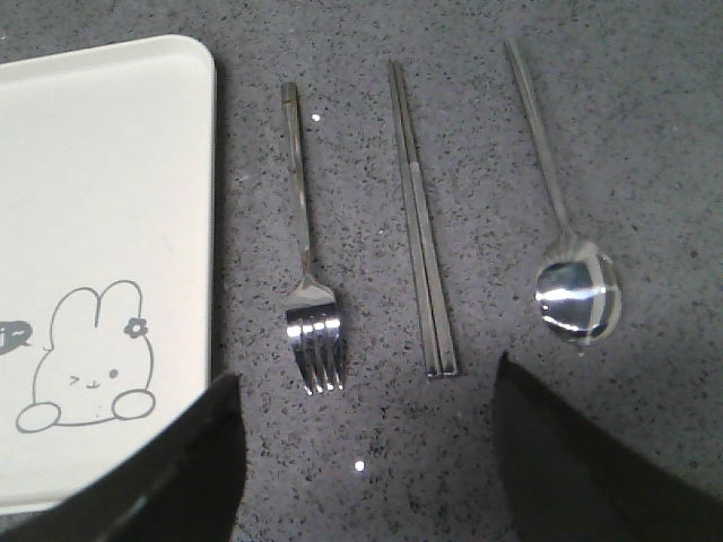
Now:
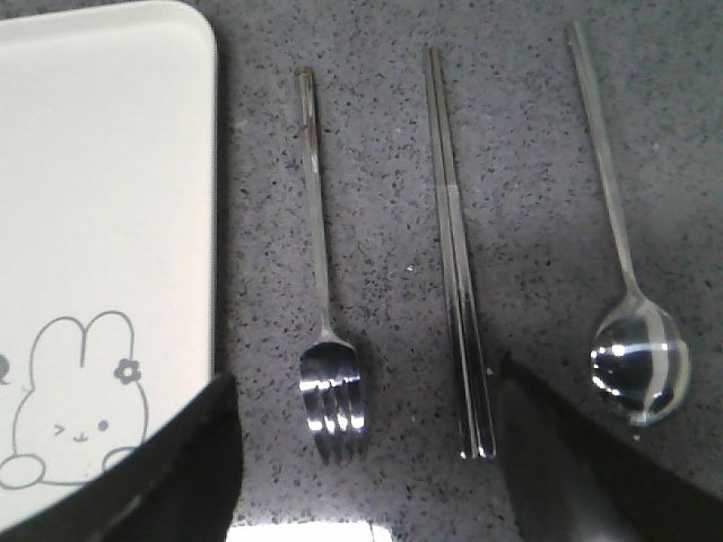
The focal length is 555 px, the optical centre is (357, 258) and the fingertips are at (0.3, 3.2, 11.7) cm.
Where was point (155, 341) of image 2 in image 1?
[160, 302]
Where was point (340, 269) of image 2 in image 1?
[320, 236]
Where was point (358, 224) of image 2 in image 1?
[336, 200]
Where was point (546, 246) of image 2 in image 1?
[495, 207]
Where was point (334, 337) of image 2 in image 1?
[316, 290]
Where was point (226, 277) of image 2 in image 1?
[222, 248]
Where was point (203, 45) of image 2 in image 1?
[204, 72]
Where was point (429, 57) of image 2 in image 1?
[392, 69]
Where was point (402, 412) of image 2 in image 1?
[376, 347]
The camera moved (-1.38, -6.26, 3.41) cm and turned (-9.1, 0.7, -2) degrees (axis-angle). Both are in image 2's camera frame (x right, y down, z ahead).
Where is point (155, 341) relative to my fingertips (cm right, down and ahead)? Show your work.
Match in image 1: (160, 302)
Lens distortion: small
Without the rotation = (160, 302) rotated by (9.1, -0.7, 2) degrees = (152, 207)
Disparity in y = 207 − 341 = -134 px
Pixels from centre = 207 − 258 = -51 px
Depth = (focal length × move down − pixels from centre × move ahead) ÷ disparity = (555 × (-6.26) − (-51) × 3.41) ÷ (-134) = (-3474.3 − (-173.91)) ÷ (-134) = -3300.39 ÷ (-134) = 24.6 cm
Right of the camera = (x − centre x) × depth ÷ focal length = (155 − 357) × 24.6 ÷ 555 = -9.0 cm
Down from the camera = (y − centre y) × depth ÷ focal length = (341 − 258) × 24.6 ÷ 555 = 3.7 cm
Offset = (right, down, depth) − fingertips = (-9.0, 3.7, 24.6) − (0.3, 3.2, 11.7) = (-9.3, 0.5, 12.9) cm
Would closing now pinch that exact spot? no
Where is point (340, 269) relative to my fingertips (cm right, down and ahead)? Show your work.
Match in image 1: (320, 236)
Lens distortion: small
Without the rotation = (320, 236) rotated by (9.1, -0.7, 2) degrees = (315, 145)
Disparity in y = 145 − 269 = -124 px
Pixels from centre = 145 − 258 = -113 px
Depth = (focal length × move down − pixels from centre × move ahead) ÷ disparity = (555 × (-6.26) − (-113) × 3.41) ÷ (-124) = (-3474.3 − (-385.33)) ÷ (-124) = -3088.97 ÷ (-124) = 24.9 cm
Right of the camera = (x − centre x) × depth ÷ focal length = (340 − 357) × 24.9 ÷ 555 = -0.8 cm
Down from the camera = (y − centre y) × depth ÷ focal length = (269 − 258) × 24.9 ÷ 555 = 0.5 cm
Offset = (right, down, depth) − fingertips = (-0.8, 0.5, 24.9) − (0.3, 3.2, 11.7) = (-1.1, -2.7, 13.2) cm
Would closing now pinch that exact spot? no
